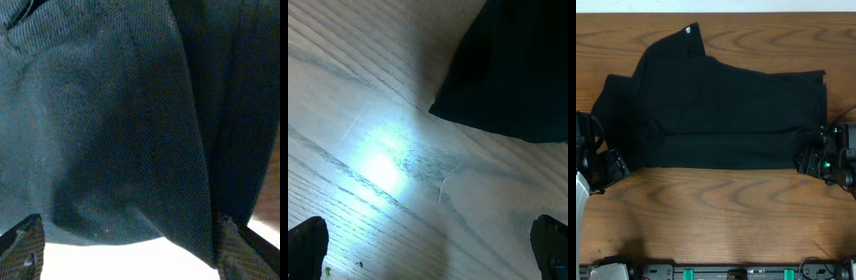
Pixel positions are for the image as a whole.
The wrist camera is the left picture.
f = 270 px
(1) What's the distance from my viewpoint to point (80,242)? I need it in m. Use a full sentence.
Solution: The distance from the camera to point (80,242) comes out to 0.130 m.
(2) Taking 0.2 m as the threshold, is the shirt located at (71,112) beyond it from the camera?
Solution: No
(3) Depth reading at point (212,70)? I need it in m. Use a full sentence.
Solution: The photo places point (212,70) at a depth of 0.102 m.
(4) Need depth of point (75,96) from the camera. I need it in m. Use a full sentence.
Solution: From where the picture was taken, point (75,96) is about 0.111 m away.
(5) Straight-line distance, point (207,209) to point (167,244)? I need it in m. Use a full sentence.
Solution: In the real scene, point (207,209) and point (167,244) are separated by 0.034 m, point to point.
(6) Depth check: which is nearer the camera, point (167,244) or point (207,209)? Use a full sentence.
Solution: Looking at point (167,244) and point (207,209), the camera sits closer to point (207,209).
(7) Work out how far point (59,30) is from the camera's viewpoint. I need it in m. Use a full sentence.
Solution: By my estimate, point (59,30) is 0.110 m from the camera.
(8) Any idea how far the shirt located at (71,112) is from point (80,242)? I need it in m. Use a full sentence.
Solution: The shirt located at (71,112) and point (80,242) are 0.064 m apart.
